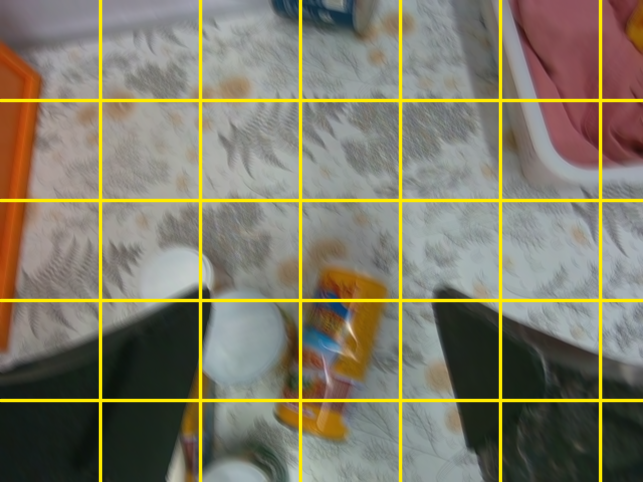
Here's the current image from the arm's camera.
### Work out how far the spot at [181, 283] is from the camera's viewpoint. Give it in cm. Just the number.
33.8

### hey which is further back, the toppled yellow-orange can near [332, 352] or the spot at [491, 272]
spot at [491, 272]

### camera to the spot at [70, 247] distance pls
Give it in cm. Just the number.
44.0

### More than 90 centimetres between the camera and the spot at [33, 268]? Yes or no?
no

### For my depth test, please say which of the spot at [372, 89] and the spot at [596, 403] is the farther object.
spot at [372, 89]

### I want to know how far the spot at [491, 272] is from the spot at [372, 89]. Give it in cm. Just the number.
24.6

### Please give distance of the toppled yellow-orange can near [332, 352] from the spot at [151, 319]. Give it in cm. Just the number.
23.1

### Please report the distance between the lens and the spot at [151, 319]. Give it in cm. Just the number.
10.7

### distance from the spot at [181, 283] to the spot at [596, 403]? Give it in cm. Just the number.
32.3

